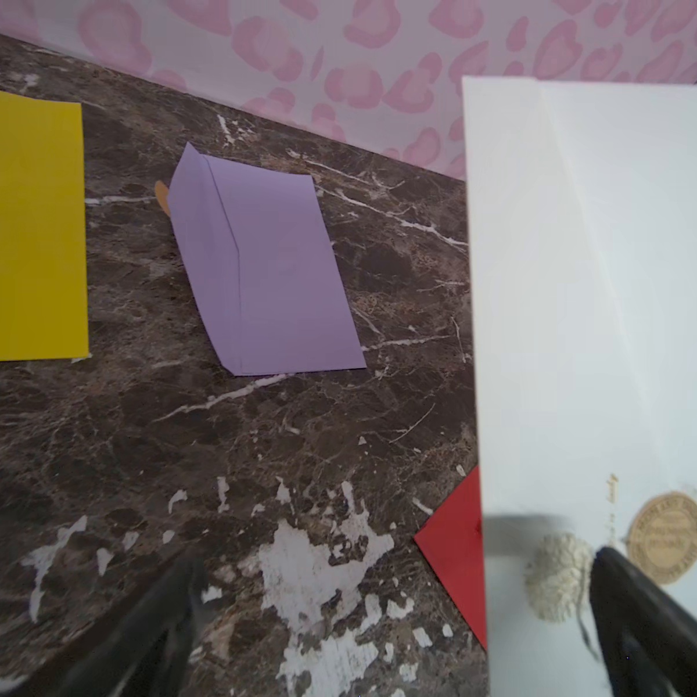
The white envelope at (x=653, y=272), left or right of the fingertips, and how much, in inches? 2.6 in right or so.
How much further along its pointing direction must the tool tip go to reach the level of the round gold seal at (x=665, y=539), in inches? 0.4 in ahead.
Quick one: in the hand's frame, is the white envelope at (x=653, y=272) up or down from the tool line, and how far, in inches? You'd move 2.3 in up.
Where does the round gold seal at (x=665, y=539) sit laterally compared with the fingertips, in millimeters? That's 74 mm right.
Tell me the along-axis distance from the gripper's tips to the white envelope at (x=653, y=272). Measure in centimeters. Approximately 3.4 cm.
